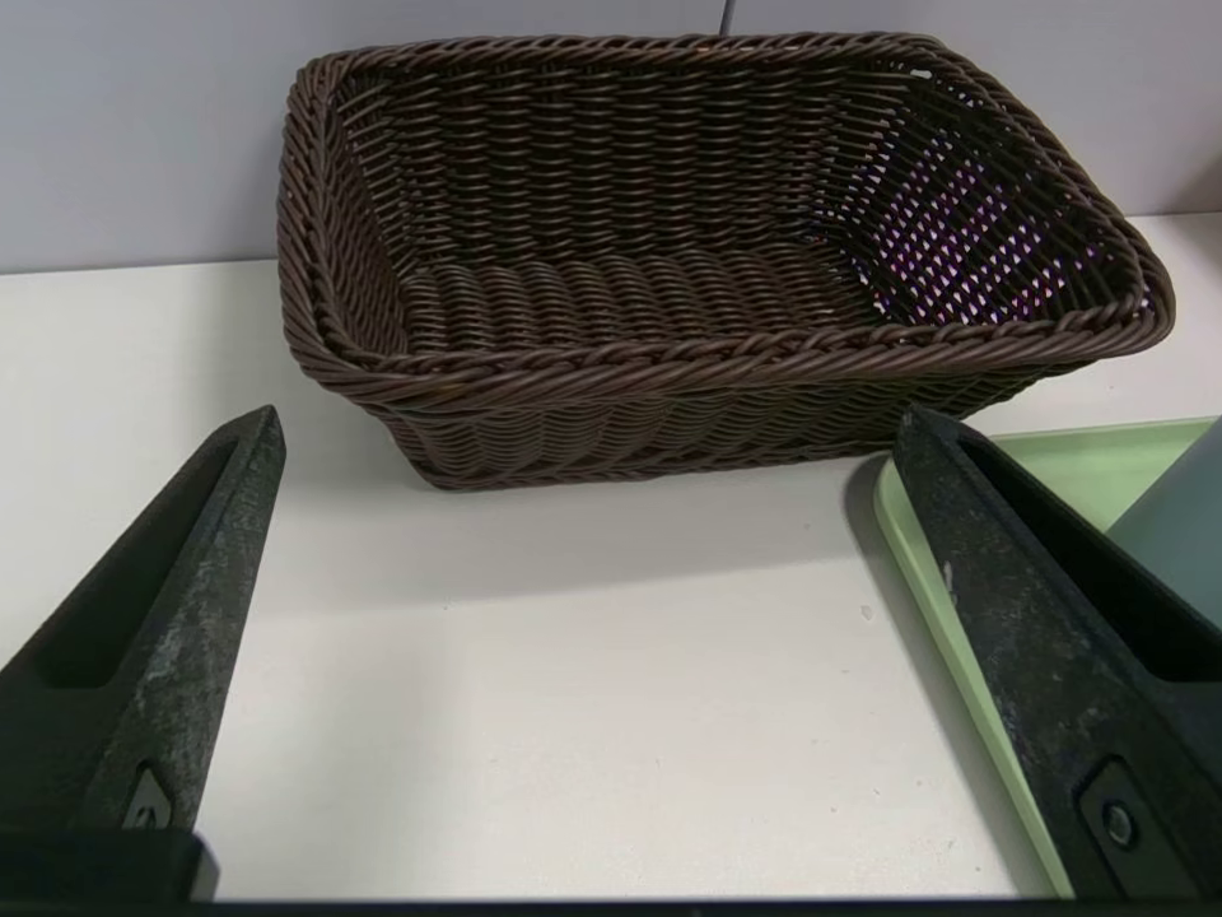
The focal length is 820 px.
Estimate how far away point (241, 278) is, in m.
0.41
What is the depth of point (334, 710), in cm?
27.2
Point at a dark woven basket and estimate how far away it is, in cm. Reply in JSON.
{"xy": [661, 250], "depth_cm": 41.2}
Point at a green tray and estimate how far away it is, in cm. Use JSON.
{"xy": [1102, 462], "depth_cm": 34.4}
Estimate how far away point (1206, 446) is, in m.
0.25
